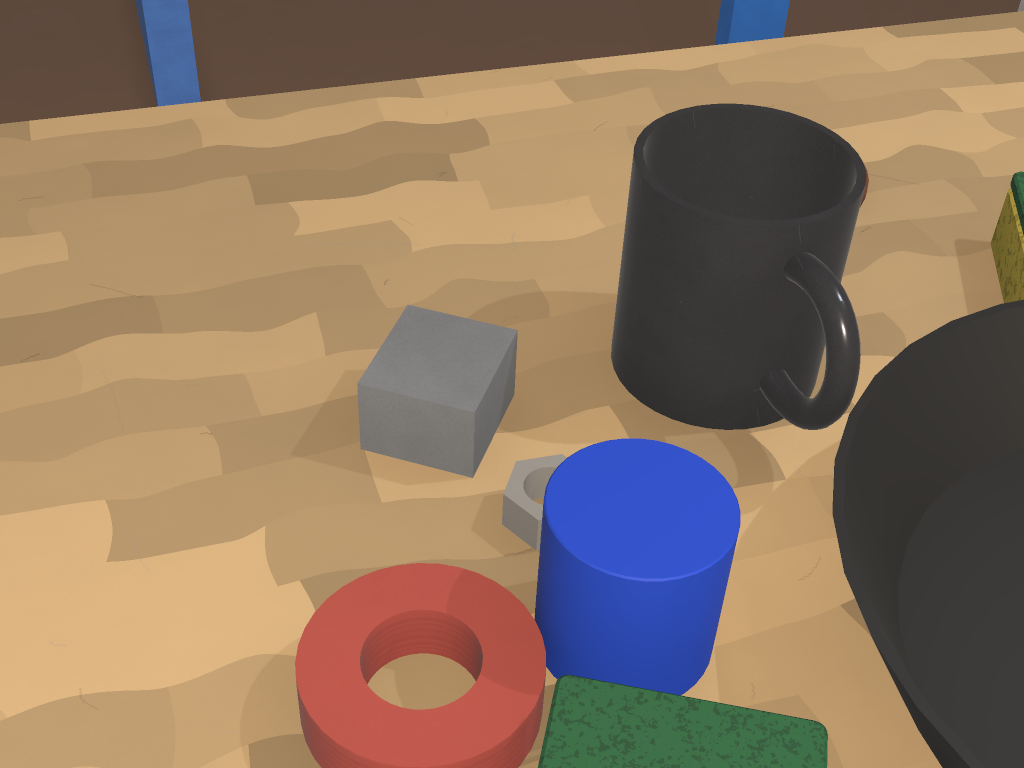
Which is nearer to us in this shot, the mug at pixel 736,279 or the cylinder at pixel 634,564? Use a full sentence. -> Between the cylinder at pixel 634,564 and the mug at pixel 736,279, the nearer to the camera turns out to be the cylinder.
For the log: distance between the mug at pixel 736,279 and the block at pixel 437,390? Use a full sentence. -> distance from the mug at pixel 736,279 to the block at pixel 437,390 is roughly 9.8 cm
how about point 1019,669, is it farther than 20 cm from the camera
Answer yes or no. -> yes
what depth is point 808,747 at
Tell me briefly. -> From the lens, point 808,747 is about 31.0 cm away.
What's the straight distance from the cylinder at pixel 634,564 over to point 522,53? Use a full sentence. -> The direct distance between the cylinder at pixel 634,564 and point 522,53 works out to 230.8 cm.
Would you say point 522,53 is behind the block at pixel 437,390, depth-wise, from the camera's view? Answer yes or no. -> yes
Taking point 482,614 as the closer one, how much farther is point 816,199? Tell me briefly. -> Relative to point 482,614, point 816,199 is further back by 9.1 cm.
